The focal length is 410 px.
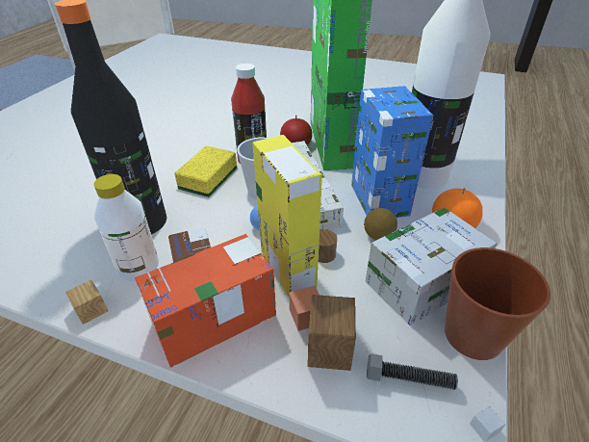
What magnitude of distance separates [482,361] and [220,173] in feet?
1.518

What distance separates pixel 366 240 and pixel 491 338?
22.1 cm

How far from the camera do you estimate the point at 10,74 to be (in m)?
2.190

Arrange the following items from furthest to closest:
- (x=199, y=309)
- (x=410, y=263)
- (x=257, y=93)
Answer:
(x=257, y=93)
(x=410, y=263)
(x=199, y=309)

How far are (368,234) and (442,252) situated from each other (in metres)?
0.126

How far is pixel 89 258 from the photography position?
22.24 inches

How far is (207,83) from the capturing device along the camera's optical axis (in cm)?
102.5

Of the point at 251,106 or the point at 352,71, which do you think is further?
the point at 251,106

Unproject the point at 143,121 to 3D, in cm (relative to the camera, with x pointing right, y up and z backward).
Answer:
(-31.9, 21.0, -87.0)

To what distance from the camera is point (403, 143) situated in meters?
0.541

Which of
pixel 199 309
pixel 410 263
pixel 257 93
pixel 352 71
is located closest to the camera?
pixel 199 309

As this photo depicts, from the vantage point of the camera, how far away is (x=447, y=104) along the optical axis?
0.588 metres

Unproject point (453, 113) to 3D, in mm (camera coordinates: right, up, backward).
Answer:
(230, 156, -598)

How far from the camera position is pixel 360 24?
0.572 meters

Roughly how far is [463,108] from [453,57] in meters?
0.082

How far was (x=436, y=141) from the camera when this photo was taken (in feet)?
2.057

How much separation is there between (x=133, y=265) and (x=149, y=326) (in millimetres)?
84

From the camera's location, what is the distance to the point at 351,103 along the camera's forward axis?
0.648 m

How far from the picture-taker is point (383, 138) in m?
0.530

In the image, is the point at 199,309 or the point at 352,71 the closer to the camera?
the point at 199,309

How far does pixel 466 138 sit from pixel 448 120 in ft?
0.764

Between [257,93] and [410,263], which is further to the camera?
[257,93]

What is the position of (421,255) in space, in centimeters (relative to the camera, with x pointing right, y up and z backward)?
(14.3, -3.9, -46.9)
